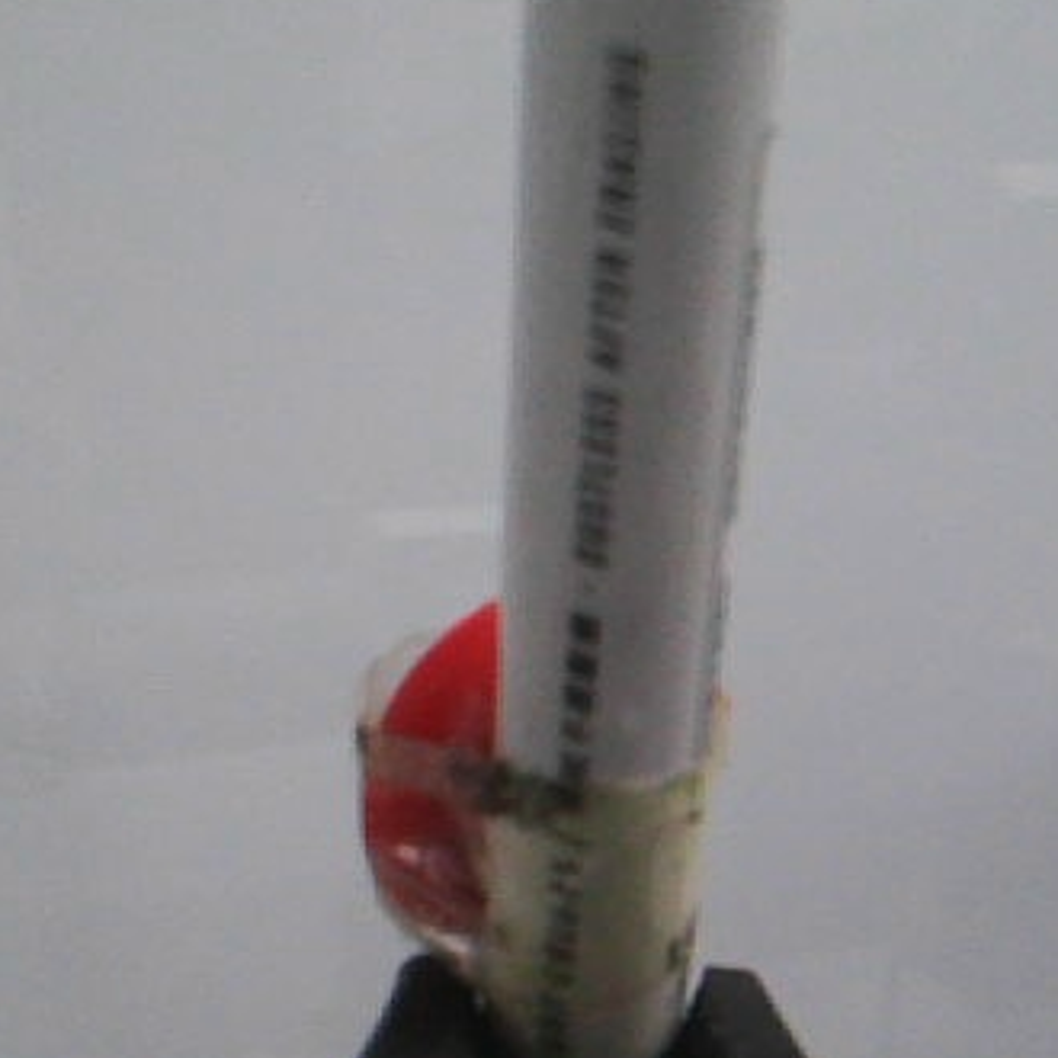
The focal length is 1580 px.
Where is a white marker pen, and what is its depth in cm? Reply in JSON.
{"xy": [652, 20], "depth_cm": 8.0}
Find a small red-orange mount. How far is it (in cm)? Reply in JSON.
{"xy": [424, 838], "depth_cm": 10.6}
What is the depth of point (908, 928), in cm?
31.4
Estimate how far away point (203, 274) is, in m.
0.23
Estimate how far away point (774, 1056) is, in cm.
9.8
